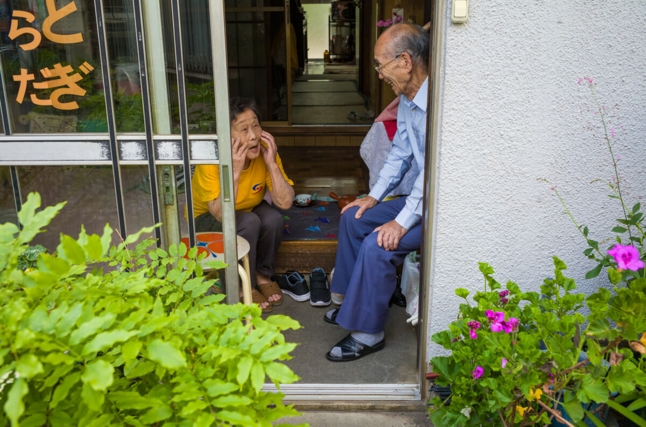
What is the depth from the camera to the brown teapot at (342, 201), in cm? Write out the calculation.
Edge pixels: (328, 195), (356, 198)
Real size across the view ≈ 19.5 cm
Size in pixels = √((356 - 328)² + (198 - 195)²) = 28 px
Focal length ≈ 490 px
Depth = focal length × real size / size in pixels = 490 × 19.5 / 28 = 341.2 cm
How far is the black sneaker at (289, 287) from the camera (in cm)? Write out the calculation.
Edge pixels: (286, 272), (306, 301)
Real size across the view ≈ 19.2 cm
Size in pixels = √((306 - 286)² + (301 - 272)²) = 35 px
Depth = focal length × real size / size in pixels = 490 × 19.2 / 35 = 268.8 cm
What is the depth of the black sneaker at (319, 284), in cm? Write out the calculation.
Edge pixels: (320, 267), (320, 306)
Real size across the view ≈ 20.8 cm
Size in pixels = 306 - 267 = 39 px
Depth = focal length × real size / size in pixels = 490 × 20.8 / 39 = 261.3 cm
